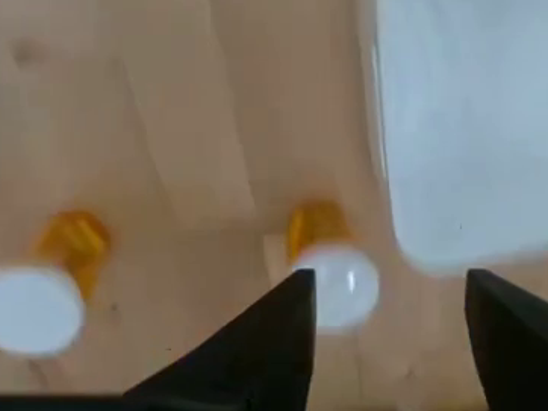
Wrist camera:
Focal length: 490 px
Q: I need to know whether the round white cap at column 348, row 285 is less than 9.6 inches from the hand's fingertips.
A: Yes.
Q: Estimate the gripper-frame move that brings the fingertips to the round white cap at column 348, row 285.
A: Left 0.2 inches, down 2.3 inches, forward 4.2 inches.
